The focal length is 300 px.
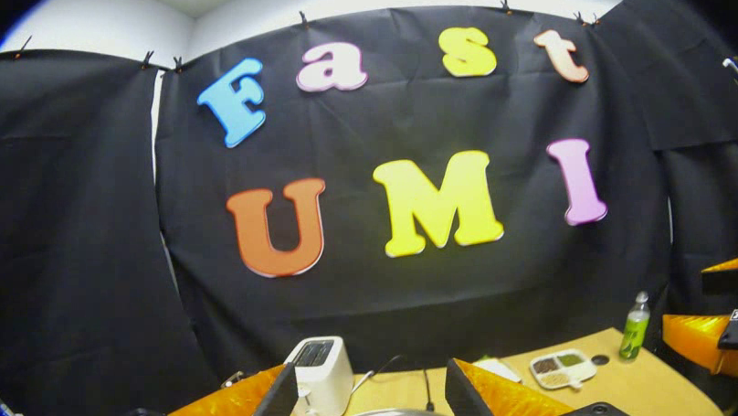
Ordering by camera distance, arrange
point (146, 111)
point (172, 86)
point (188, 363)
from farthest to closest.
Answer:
point (172, 86), point (146, 111), point (188, 363)

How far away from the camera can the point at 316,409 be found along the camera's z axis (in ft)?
1.46

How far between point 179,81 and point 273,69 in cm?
40.3

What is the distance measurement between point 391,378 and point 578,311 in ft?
2.05

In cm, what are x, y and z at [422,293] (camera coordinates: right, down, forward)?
(14.5, 26.2, 74.8)

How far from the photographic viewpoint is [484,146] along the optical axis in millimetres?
776

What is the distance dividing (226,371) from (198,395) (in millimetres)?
152

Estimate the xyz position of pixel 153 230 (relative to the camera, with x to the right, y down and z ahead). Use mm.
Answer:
(-663, 56, 721)

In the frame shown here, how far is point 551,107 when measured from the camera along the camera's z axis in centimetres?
74.8

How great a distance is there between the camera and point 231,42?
865 mm

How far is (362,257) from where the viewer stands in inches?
30.41

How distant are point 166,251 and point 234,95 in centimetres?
61.6

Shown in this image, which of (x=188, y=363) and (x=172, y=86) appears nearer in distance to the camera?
(x=188, y=363)

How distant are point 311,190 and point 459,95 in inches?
21.07

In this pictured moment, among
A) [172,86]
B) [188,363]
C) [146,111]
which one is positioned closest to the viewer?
[188,363]

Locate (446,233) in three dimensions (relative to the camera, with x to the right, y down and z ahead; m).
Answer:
(0.209, 0.076, 0.768)

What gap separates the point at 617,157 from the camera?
0.67m

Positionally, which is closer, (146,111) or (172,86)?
(146,111)

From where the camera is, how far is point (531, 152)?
0.76 m

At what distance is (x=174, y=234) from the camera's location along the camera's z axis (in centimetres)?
79.4

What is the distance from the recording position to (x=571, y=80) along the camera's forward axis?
0.73 metres

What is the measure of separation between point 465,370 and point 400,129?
75.6 cm
